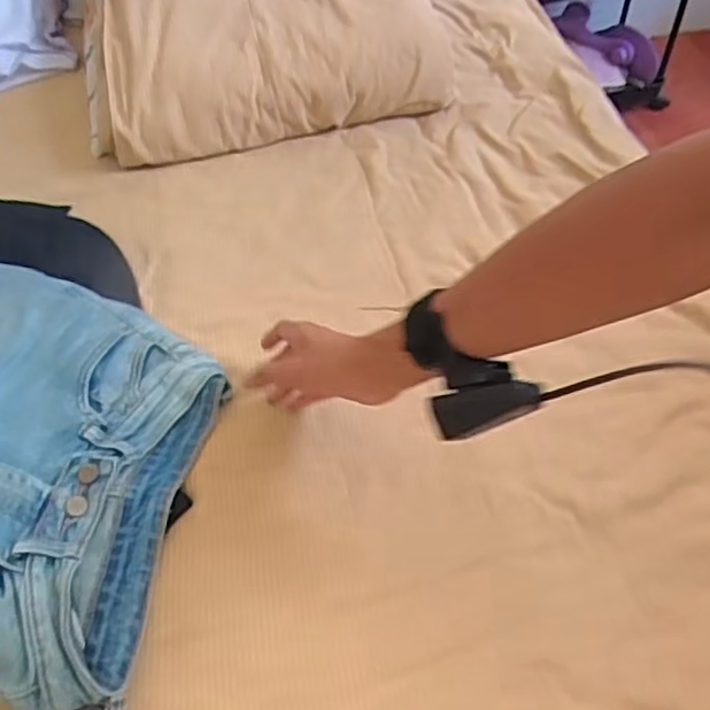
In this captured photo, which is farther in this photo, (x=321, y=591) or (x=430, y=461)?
(x=430, y=461)

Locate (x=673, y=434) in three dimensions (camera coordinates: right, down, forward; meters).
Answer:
(0.273, 0.066, 0.646)

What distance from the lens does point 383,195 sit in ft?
2.740

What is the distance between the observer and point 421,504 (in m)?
0.598

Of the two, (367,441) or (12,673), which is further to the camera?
(367,441)

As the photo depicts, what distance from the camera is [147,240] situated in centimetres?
77.8

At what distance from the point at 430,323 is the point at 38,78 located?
0.785 m

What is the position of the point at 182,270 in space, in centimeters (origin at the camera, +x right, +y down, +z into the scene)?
(-18.2, -9.0, 75.2)

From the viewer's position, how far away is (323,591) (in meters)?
0.558

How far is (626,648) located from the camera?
1.777ft

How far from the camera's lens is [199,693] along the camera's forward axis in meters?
0.516

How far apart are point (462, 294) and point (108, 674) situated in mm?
346

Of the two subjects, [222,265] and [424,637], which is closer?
[424,637]

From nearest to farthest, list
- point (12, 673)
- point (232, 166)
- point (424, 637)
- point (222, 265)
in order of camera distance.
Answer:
1. point (12, 673)
2. point (424, 637)
3. point (222, 265)
4. point (232, 166)

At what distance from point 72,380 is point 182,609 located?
231mm

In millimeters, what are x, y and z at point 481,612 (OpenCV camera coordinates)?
(90, 183, 548)

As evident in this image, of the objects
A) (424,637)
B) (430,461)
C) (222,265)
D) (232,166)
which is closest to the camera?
(424,637)

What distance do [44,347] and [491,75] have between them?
0.680 meters

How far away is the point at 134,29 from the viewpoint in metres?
0.859

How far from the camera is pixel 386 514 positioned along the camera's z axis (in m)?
0.593

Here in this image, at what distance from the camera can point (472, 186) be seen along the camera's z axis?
836 mm

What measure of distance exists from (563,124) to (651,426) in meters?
0.408

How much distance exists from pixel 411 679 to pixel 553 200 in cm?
52.0
